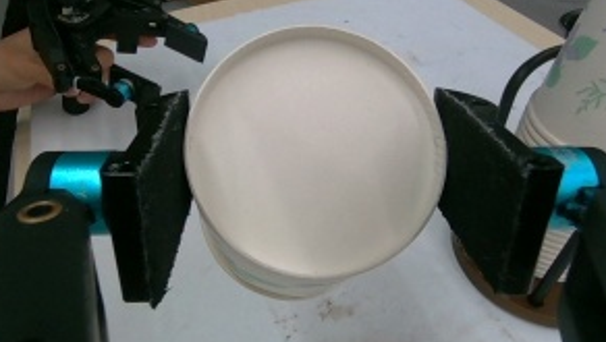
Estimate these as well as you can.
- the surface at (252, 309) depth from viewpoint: 279 mm.
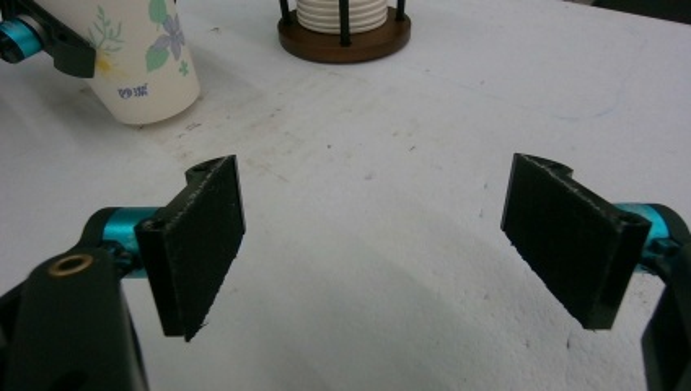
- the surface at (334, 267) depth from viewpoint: 137 mm.
